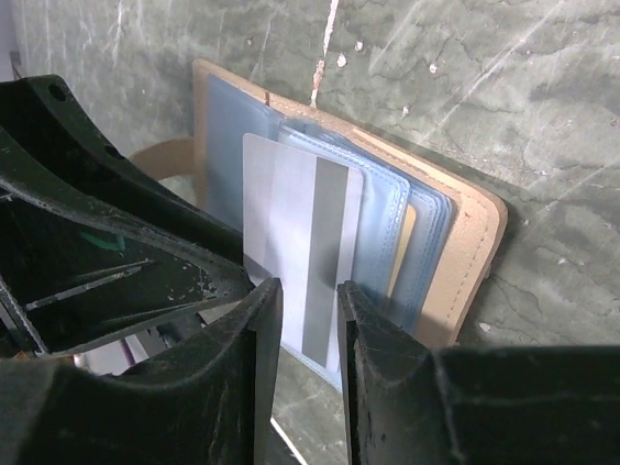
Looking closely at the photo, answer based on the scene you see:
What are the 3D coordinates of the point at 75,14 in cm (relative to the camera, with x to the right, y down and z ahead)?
(-17.9, -16.7, 33.6)

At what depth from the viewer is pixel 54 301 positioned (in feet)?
0.556

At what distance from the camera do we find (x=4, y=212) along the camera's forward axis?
157 mm

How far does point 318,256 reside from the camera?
0.514 feet

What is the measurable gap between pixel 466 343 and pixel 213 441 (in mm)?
93

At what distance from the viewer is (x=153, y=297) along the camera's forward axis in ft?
0.580

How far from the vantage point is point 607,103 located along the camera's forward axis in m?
0.088

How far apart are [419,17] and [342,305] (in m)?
0.083

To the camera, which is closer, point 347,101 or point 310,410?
point 347,101

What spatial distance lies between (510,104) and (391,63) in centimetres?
3.9

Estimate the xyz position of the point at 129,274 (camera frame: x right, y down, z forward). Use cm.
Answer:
(-7.1, 1.6, 17.3)

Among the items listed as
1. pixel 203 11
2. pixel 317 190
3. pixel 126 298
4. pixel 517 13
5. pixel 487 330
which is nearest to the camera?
pixel 517 13

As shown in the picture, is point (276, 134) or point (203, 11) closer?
point (276, 134)

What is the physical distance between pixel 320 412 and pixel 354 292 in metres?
0.107

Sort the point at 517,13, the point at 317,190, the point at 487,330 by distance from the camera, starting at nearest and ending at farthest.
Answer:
the point at 517,13
the point at 487,330
the point at 317,190

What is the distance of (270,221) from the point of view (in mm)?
172

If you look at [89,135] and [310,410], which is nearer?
[89,135]

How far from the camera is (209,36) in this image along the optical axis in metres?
0.200

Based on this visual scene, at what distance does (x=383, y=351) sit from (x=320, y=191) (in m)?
0.076

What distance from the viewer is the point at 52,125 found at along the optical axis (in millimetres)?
174

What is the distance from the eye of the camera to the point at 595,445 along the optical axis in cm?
2.9

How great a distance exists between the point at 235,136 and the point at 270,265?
0.191 ft

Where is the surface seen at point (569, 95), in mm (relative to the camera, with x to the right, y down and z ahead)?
(58, -31, 94)
